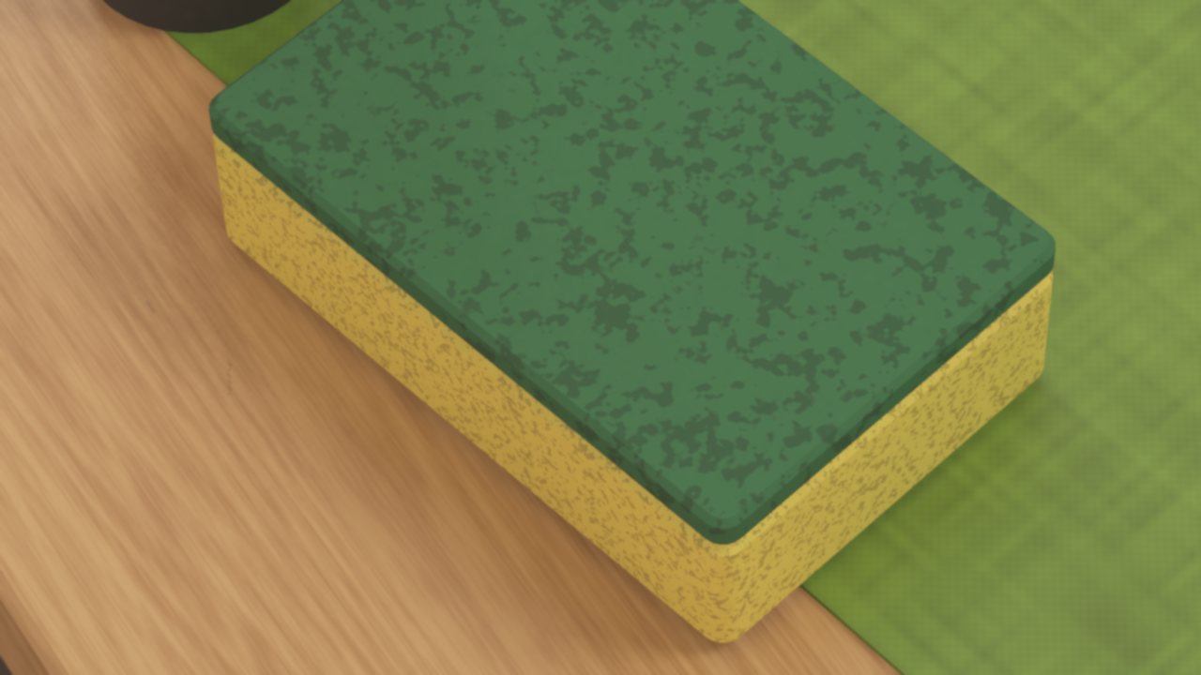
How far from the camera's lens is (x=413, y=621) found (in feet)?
2.11

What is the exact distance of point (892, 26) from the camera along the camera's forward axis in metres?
0.70

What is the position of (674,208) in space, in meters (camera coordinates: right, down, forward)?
(0.011, -0.018, 0.643)

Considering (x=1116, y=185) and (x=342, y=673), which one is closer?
(x=342, y=673)

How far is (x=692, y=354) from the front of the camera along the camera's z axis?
62.8 centimetres

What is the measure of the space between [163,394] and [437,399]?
1.66 inches

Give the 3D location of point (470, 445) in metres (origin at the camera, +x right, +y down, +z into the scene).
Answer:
(-0.019, 0.016, 0.661)

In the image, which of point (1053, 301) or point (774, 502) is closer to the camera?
point (774, 502)

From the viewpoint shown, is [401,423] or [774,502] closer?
[774,502]

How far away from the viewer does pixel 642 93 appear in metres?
0.66

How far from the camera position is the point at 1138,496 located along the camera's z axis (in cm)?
65.2

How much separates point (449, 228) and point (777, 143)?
49 millimetres

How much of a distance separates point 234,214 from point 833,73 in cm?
9.2

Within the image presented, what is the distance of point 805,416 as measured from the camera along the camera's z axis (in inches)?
24.48

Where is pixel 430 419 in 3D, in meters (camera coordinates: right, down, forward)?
(-0.025, 0.012, 0.664)

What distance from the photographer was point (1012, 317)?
64.1cm

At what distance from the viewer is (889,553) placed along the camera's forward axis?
64.7 centimetres

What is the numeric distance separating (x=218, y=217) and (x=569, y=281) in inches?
2.92

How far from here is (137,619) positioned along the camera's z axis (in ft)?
2.11

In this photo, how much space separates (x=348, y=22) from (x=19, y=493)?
84 millimetres

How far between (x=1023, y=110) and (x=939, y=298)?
0.07m
